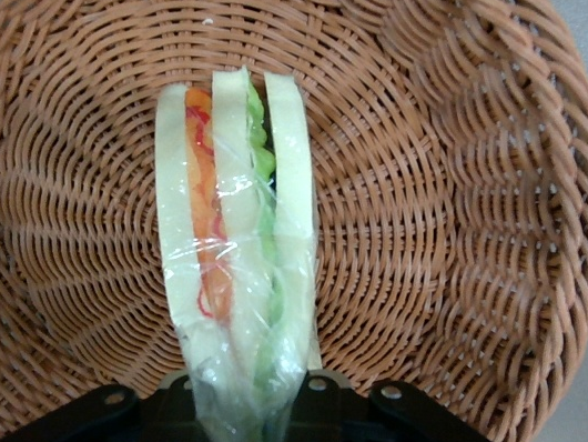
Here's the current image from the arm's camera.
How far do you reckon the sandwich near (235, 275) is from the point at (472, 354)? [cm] 11.3 centimetres
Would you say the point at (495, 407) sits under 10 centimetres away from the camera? No
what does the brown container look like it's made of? it looks like woven wicker or a wicker-style plastic.
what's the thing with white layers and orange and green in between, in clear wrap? it's a wrapped sandwich, possibly a toy one.
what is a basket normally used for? holding or carrying things
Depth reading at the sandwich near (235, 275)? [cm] 12.3 centimetres
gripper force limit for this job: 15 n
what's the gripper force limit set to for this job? the gripper force limit is 15 n.
